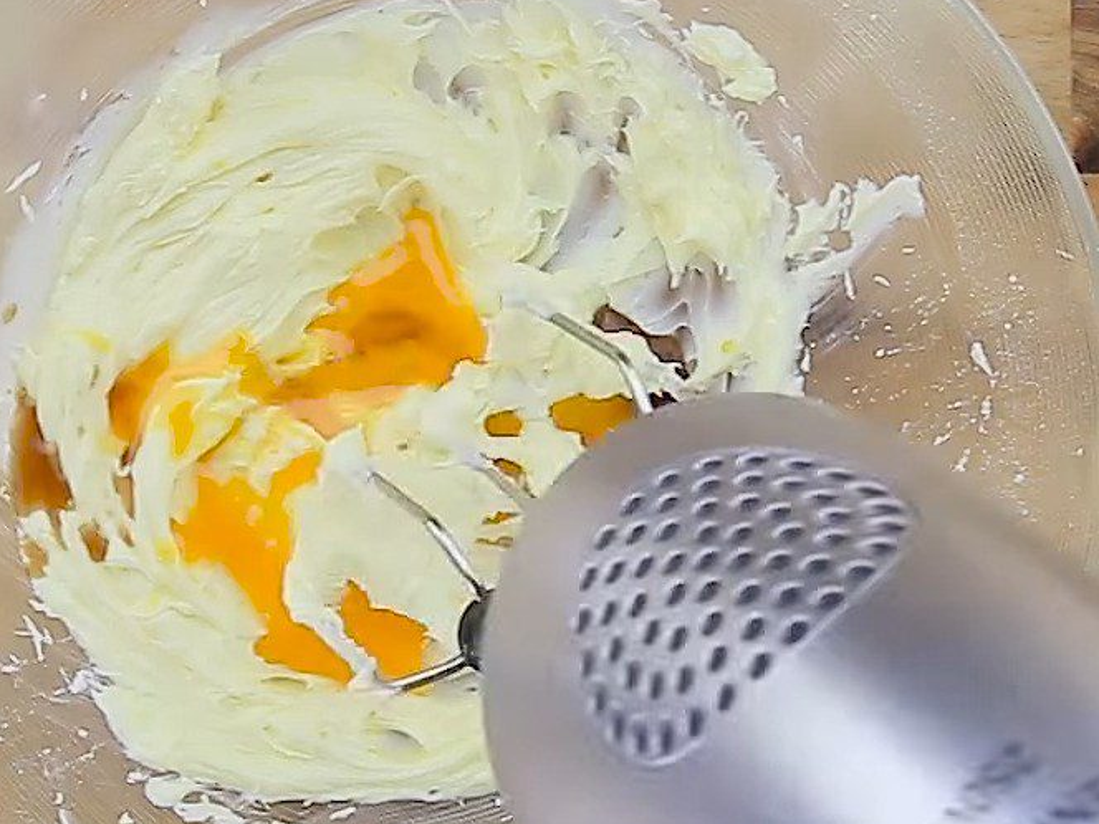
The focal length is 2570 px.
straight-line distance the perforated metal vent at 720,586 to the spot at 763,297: 0.19 m
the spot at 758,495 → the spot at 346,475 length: 0.19 m
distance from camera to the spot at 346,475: 0.57 m
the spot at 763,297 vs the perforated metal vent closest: The perforated metal vent
